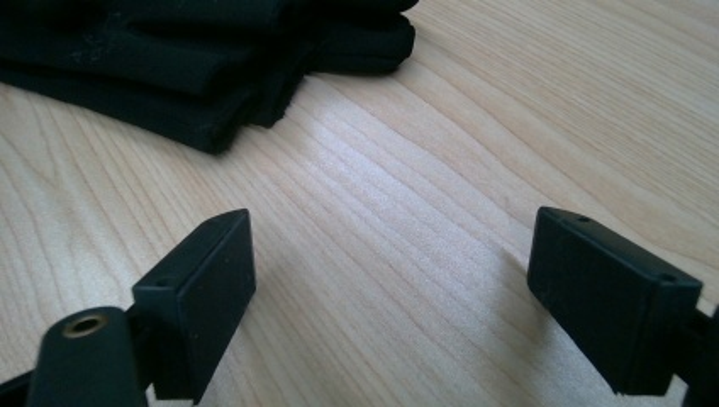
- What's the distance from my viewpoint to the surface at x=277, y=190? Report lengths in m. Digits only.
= 0.118
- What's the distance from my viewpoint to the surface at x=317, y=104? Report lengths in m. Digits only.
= 0.135
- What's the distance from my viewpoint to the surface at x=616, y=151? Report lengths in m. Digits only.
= 0.126
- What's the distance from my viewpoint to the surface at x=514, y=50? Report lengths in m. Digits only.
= 0.151
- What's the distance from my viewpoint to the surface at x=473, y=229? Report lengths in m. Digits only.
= 0.112
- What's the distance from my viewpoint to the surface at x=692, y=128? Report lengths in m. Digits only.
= 0.131
